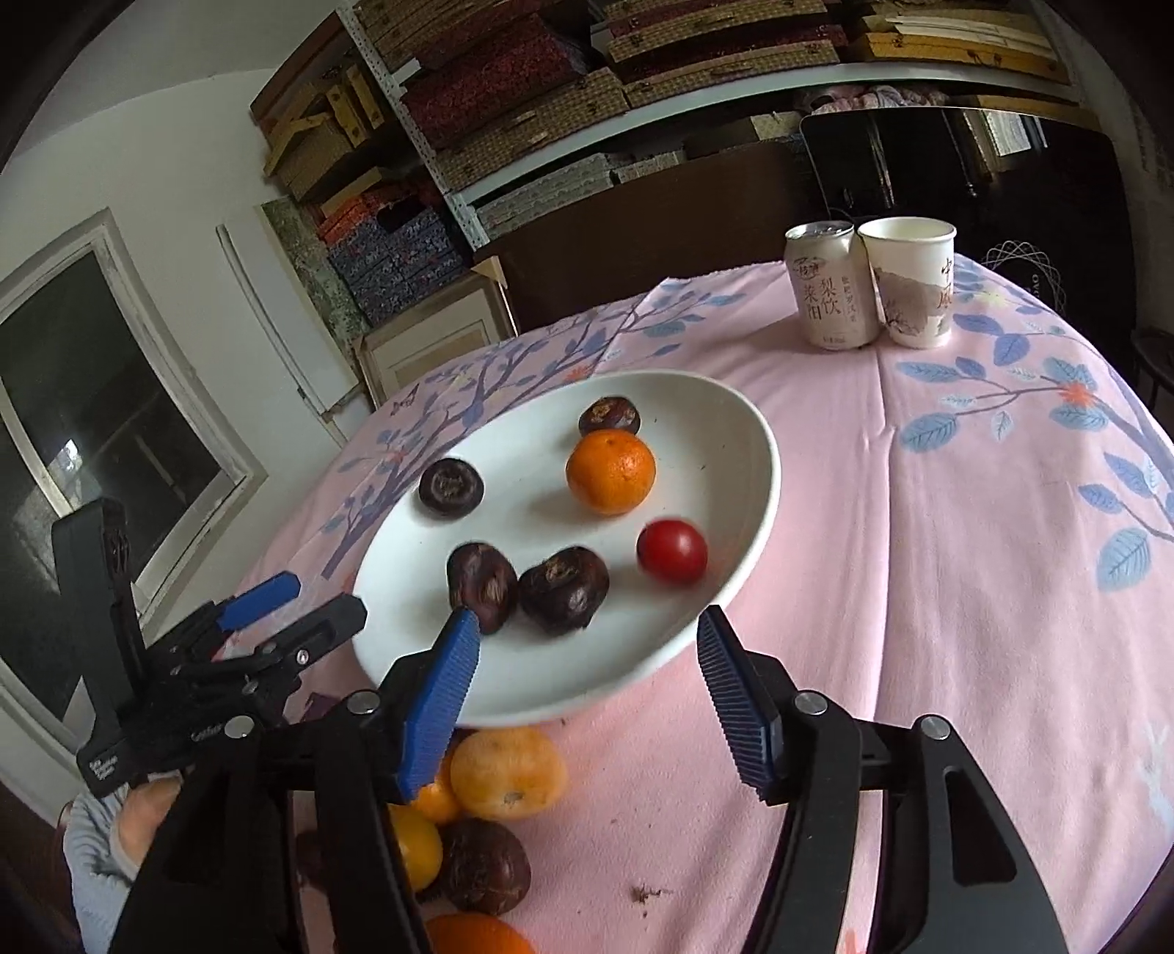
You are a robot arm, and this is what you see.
### In photo terms, if a rope tied to the paper cup is pulled leftwards, does the paper cup move away from the centre or toward the centre?
toward the centre

### If the paper cup and the small red tomato at pixel (670, 548) exchange spots in this image, where does the small red tomato at pixel (670, 548) sit relative to the paper cup, right or left?
right

